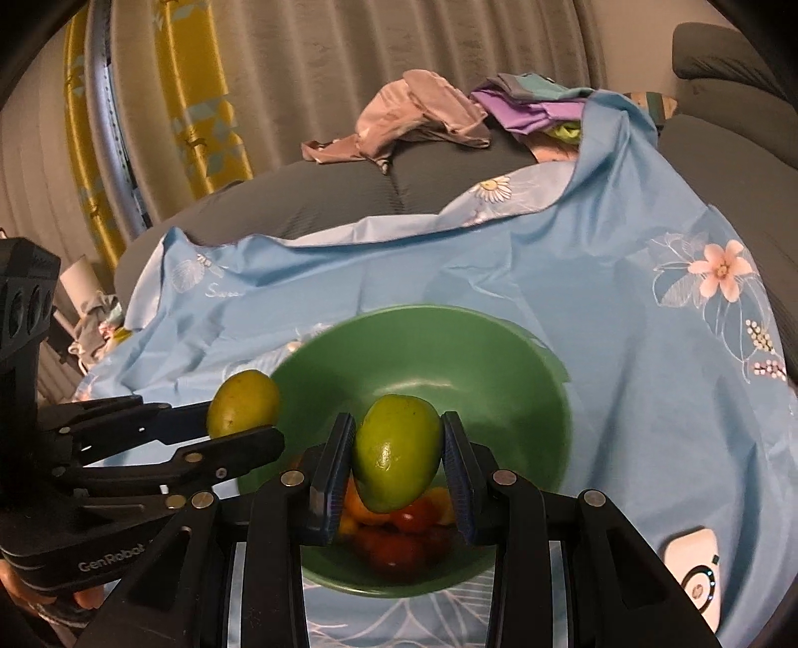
Operator: Quick check: width of the greener mango? Reply in plain English.
Robot: A gripper closing on the greener mango needs an opening of about 1.2 in.
Operator: Looking at this photo, what's the depth of the green bowl? Reply in plain English.
Robot: From where the picture was taken, the green bowl is about 9.9 in away.
Operator: I need the actual distance from the green bowl near column 449, row 359 to the greener mango near column 397, row 454, not the on-screen one. Reply in plain English.
Robot: Measured in 3D, the distance from the green bowl to the greener mango is 6.4 in.
